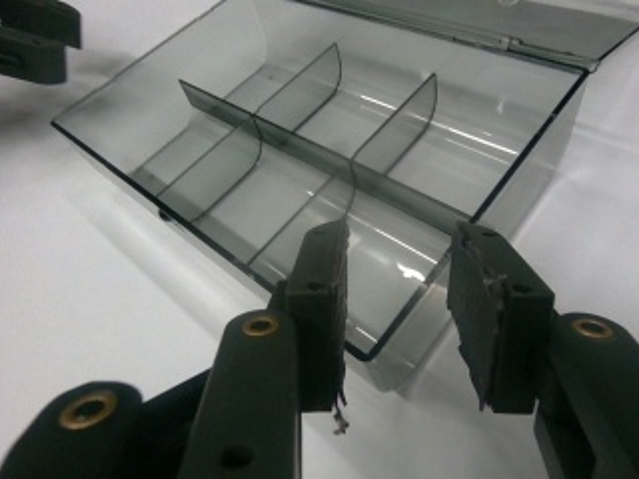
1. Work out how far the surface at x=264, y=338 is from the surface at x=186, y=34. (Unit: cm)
Around 20.3 cm.
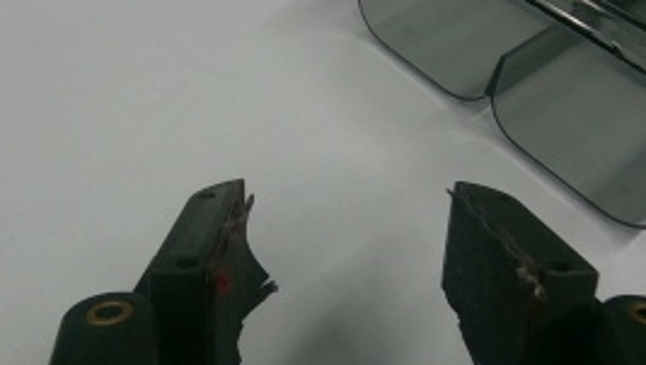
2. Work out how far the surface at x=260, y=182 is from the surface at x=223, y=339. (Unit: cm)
Around 8.0 cm.
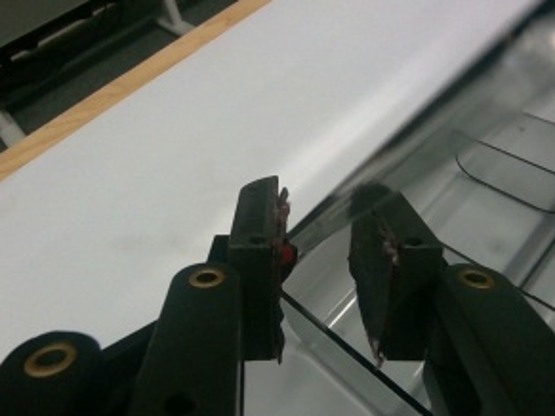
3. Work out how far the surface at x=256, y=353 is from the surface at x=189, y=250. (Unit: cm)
Around 14.1 cm.
